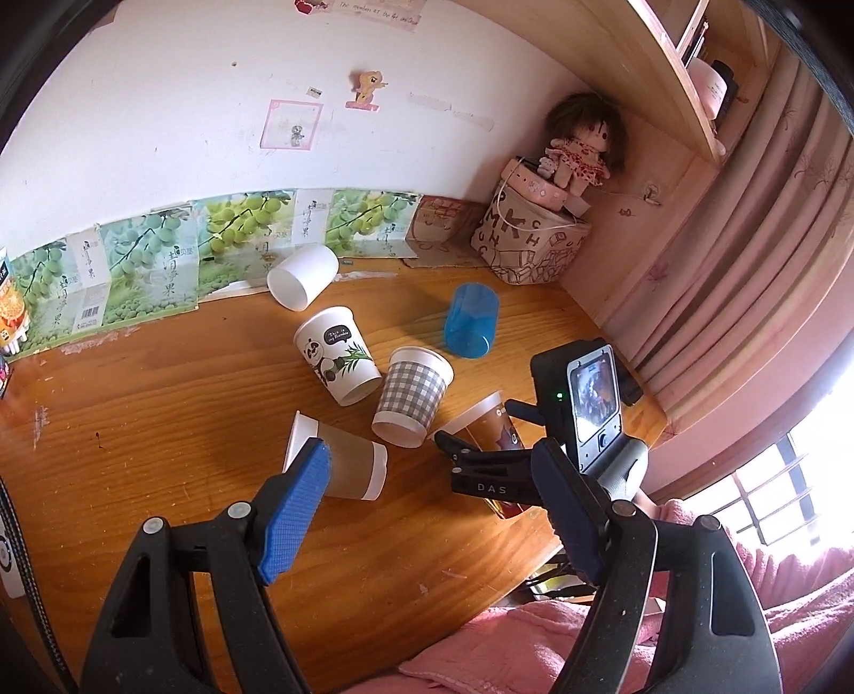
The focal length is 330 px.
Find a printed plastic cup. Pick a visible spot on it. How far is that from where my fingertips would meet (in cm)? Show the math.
Where the fingertips would meet: pixel (427, 442), depth ≈ 13.1 cm
Printed plastic cup: pixel (330, 340), depth ≈ 31.3 cm
Ahead = object depth - fingertip depth = 31.3 - 13.1 = 18.2 cm
Right of the fingertips ≈ -9.6 cm
Down from the fingertips ≈ -5.1 cm
Straight-line distance = sqrt(ahead^2 + right^2 + down^2) = sqrt(18.2^2 + (-9.6)^2 + (-5.1)^2) = 21.2 cm
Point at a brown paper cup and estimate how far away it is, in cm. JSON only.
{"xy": [360, 461], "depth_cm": 25.5}
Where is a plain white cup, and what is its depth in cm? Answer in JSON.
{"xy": [298, 280], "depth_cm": 36.3}
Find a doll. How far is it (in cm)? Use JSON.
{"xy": [585, 128], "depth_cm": 44.4}
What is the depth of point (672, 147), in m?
0.40
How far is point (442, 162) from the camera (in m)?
0.48
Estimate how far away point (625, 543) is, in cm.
5.5
